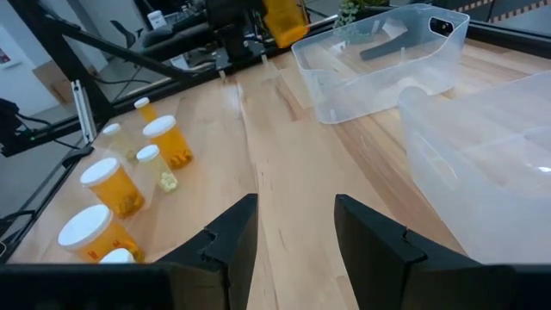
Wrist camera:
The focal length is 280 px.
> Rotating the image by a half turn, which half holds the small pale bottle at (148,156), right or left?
right
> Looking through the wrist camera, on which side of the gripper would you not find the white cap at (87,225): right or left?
right
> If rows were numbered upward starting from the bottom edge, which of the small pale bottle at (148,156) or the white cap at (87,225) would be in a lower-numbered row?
the white cap
